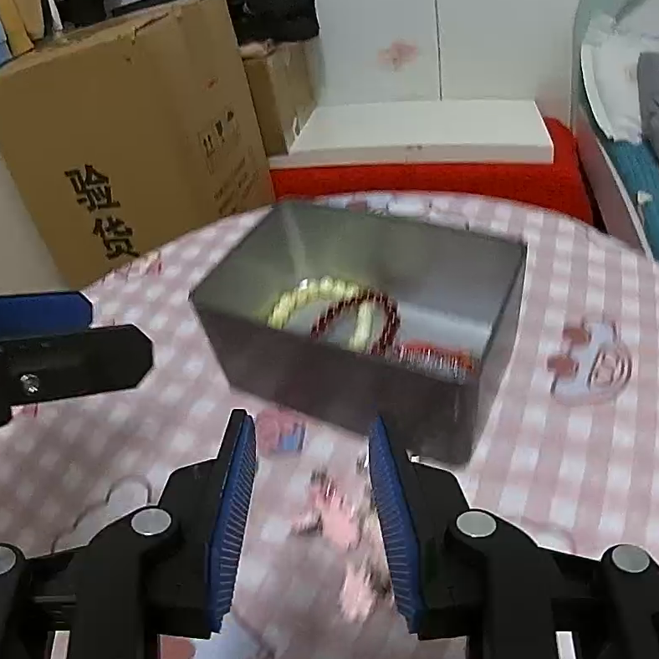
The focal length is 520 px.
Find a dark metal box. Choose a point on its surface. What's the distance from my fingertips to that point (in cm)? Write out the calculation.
Where the fingertips would meet: at (311, 442), depth ≈ 12.9 cm
Dark metal box: at (457, 283), depth ≈ 27.2 cm
Forward = object depth − fingertip depth = 27.2 − 12.9 = 14.3 cm
Right of the fingertips ≈ 8.0 cm
Down from the fingertips ≈ -4.5 cm
Distance = √(forward² + right² + down²) = √(14.3² + 8.0² + (-4.5)²) = 17.0 cm
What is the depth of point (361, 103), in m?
1.395
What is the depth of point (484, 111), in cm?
122.7
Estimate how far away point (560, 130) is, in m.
1.220
